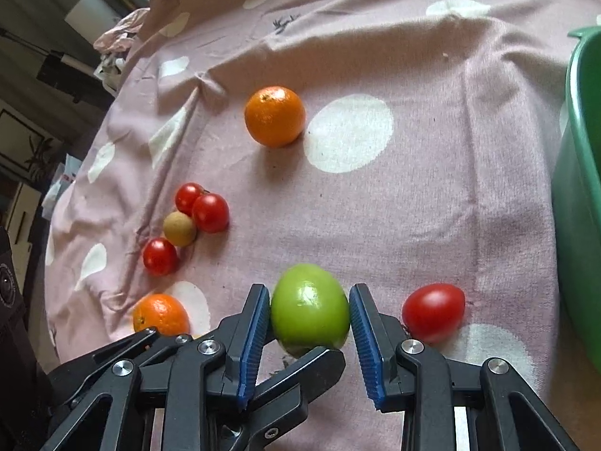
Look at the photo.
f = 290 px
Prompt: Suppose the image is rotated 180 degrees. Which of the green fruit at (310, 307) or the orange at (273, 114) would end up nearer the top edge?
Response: the green fruit

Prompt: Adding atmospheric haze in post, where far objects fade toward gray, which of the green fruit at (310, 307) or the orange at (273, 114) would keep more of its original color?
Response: the green fruit

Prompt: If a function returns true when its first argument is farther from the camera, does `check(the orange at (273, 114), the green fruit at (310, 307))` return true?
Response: yes

